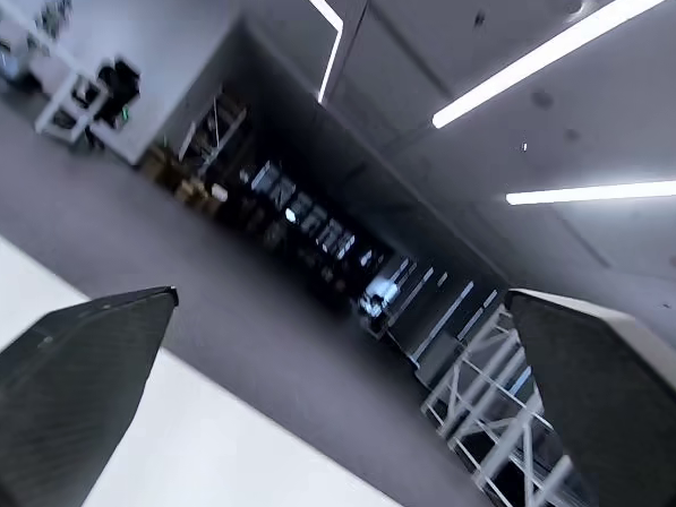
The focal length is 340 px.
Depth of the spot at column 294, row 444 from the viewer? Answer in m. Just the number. 0.423
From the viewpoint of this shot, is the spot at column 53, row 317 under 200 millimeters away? yep
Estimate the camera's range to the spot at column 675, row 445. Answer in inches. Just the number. 1.8
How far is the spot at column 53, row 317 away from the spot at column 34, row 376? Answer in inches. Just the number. 0.6
